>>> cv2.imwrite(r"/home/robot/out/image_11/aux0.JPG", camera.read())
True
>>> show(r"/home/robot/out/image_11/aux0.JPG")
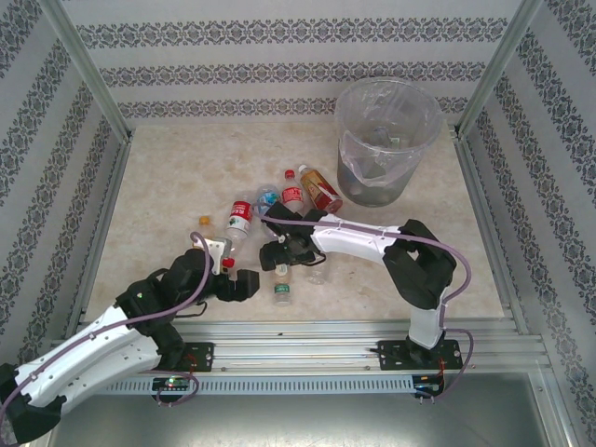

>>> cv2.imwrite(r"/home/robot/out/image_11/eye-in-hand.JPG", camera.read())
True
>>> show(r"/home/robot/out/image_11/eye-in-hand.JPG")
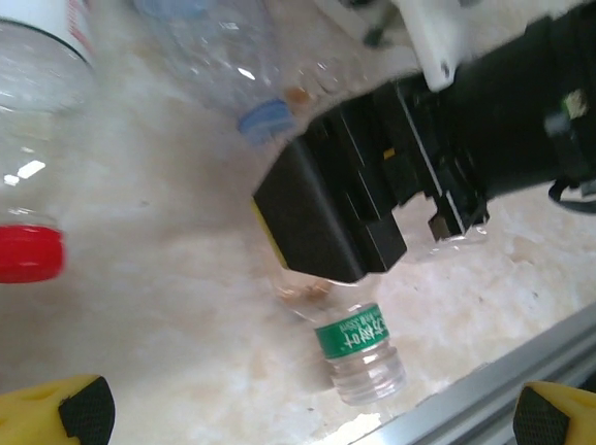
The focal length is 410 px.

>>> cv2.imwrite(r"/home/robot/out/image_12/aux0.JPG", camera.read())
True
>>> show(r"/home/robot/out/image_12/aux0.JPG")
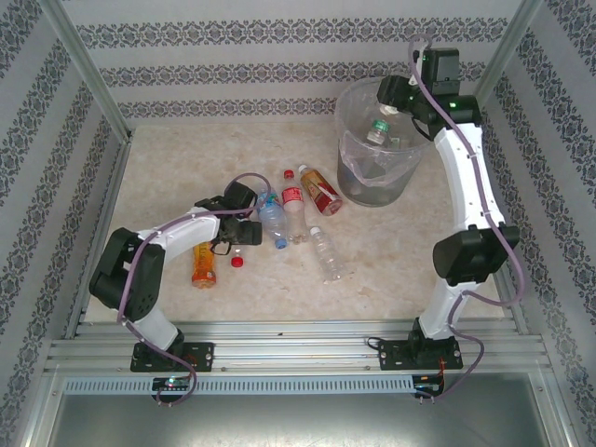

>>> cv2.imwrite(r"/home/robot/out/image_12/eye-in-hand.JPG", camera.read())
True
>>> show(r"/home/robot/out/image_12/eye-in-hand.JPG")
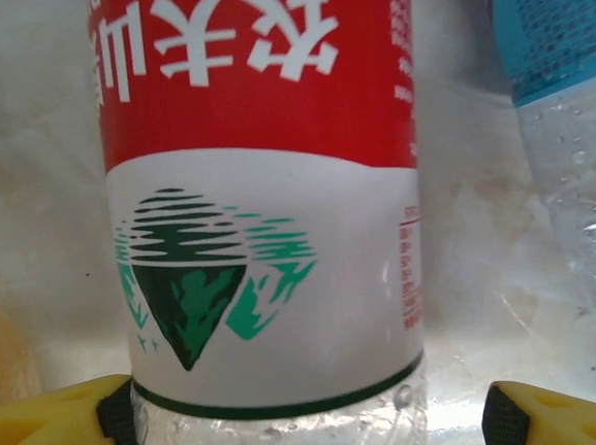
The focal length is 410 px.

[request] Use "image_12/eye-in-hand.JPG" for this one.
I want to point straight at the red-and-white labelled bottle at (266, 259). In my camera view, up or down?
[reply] To point right at the red-and-white labelled bottle at (266, 259), the image-frame shift for the gripper is up.
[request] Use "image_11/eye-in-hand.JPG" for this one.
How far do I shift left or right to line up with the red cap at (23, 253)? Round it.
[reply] The side-to-side move that centers the gripper on the red cap at (23, 253) is 12 cm left.
